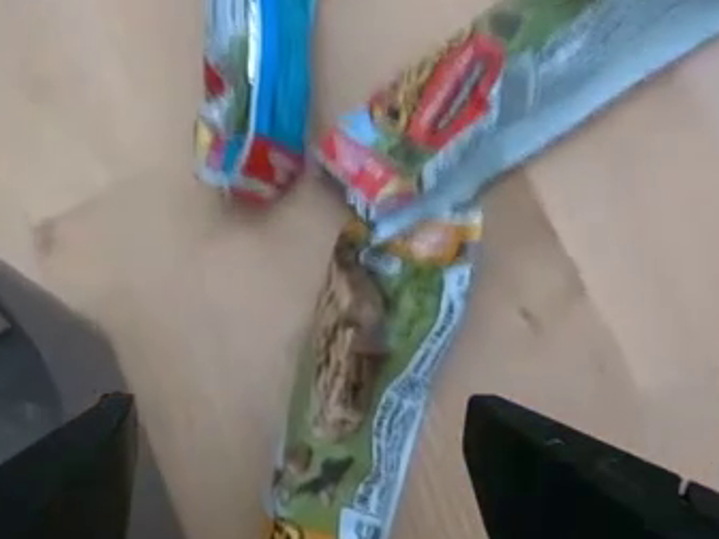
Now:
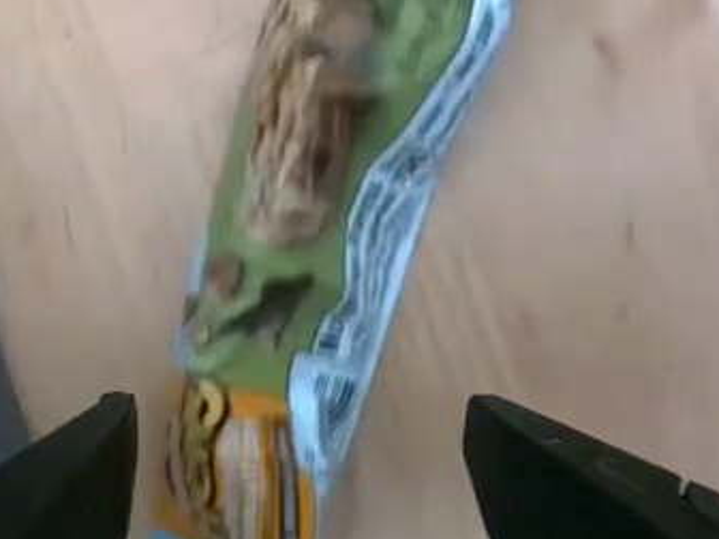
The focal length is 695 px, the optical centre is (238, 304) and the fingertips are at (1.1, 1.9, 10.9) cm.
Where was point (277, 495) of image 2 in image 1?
out of view
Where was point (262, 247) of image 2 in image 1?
[321, 440]
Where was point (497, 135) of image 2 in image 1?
[465, 368]
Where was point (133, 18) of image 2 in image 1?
[232, 284]
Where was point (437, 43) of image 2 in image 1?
[422, 320]
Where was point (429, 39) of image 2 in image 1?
[417, 318]
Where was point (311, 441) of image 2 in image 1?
out of view
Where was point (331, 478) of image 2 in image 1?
out of view
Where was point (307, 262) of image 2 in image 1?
[349, 449]
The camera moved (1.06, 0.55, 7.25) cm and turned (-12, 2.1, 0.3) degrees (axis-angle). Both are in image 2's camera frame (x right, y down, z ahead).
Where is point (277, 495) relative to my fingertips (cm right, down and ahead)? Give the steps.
Match in image 1: out of view, so can't triangulate
Estimated depth: about 10.2 cm
Right of the camera = (x - centre x) * depth / focal length = (277 - 238) * 10.2 / 695 = 0.6 cm
Down from the camera = (y - centre y) * depth / focal length = (495 - 304) * 10.2 / 695 = 2.8 cm
Offset = (right, down, depth) - fingertips = (0.6, 2.8, 10.2) - (1.1, 1.9, 10.9) = (-0.5, 0.9, -0.7) cm
Between the fingers? yes
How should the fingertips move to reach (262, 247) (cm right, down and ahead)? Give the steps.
Match in image 1: (321, 440)
Lens distortion: small
Corrected for the turn = (321, 440) rotated by (12, -2.1, -0.3) degrees = (294, 292)
Disparity in y = 292 - 247 = 45 px
Pixels from centre = 292 - 304 = -12 px
Depth = (focal length * move down - pixels from centre * move ahead) / disparity = (695 * 0.55 - (-12) * 7.25) / 45 = (382.25 - (-87)) / 45 = 469.25 / 45 = 10.4 cm
Right of the camera = (x - centre x) * depth / focal length = (262 - 238) * 10.4 / 695 = 0.4 cm
Down from the camera = (y - centre y) * depth / focal length = (247 - 304) * 10.4 / 695 = -0.9 cm
Offset = (right, down, depth) - fingertips = (0.4, -0.9, 10.4) - (1.1, 1.9, 10.9) = (-0.7, -2.8, -0.5) cm
Between the fingers? no
